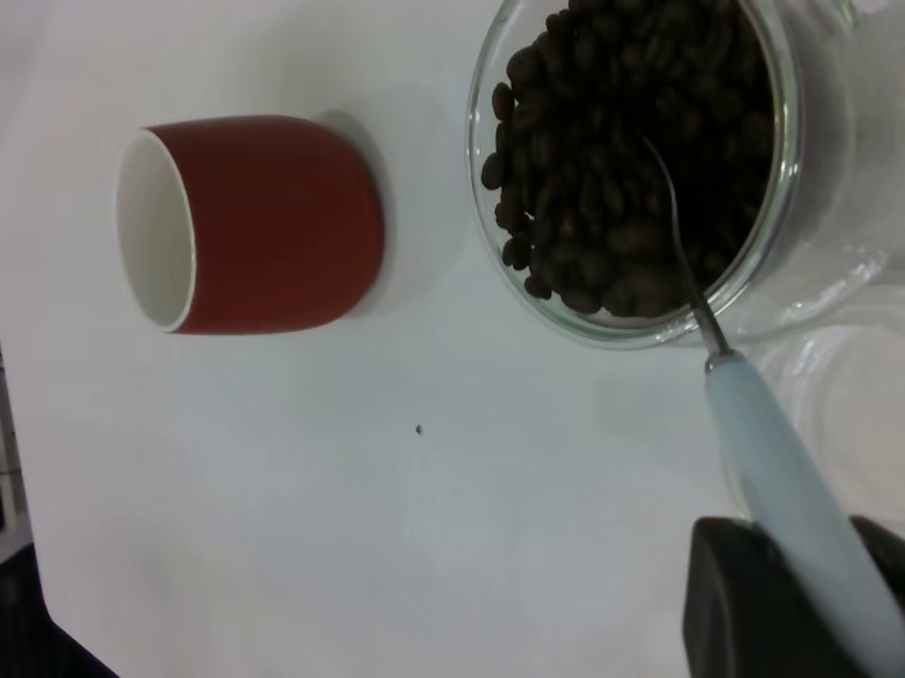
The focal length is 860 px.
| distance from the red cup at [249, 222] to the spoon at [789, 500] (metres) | 0.253 |
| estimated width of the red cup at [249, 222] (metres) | 0.113 |
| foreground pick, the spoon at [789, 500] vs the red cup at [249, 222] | spoon |
